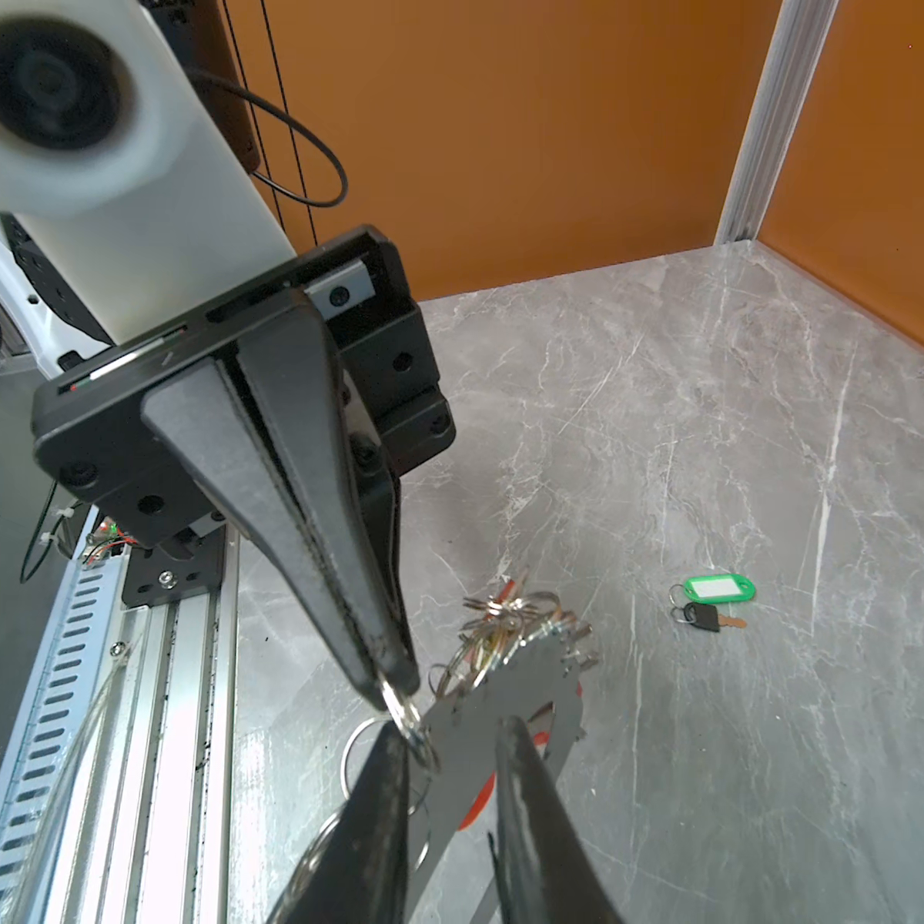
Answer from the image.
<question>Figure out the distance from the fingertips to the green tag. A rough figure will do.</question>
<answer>34 cm</answer>
